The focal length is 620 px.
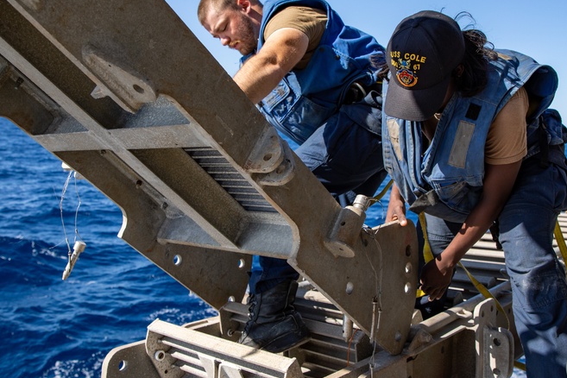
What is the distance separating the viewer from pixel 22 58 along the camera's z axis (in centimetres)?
228

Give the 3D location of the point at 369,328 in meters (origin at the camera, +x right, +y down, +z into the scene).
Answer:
(0.41, 0.66, 2.93)

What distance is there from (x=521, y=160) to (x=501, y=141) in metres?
0.20

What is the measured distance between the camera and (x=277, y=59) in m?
2.77

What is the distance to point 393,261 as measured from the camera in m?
3.08

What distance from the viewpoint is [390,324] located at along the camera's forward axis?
3083mm

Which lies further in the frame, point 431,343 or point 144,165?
point 431,343

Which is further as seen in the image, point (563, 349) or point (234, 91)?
point (563, 349)

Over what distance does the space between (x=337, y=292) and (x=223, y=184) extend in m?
0.70

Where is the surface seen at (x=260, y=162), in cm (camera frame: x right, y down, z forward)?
(-8, -10, 229)

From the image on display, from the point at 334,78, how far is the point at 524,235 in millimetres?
1309

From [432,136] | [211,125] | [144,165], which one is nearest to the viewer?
[211,125]

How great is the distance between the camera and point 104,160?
3094 mm

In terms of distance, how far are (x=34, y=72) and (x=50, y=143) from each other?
0.60 meters

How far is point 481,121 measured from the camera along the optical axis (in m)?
2.84

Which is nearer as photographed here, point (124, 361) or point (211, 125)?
point (211, 125)

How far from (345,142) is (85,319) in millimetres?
7501

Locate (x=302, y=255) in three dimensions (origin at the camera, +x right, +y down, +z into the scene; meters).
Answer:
(0.08, 0.27, 2.53)

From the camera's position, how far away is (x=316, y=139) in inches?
138

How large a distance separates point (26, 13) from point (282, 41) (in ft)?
4.25

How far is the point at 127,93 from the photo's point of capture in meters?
2.06

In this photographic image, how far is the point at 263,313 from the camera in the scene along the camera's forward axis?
11.2 ft

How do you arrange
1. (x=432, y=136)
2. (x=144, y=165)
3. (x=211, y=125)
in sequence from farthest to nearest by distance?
(x=432, y=136) > (x=144, y=165) > (x=211, y=125)
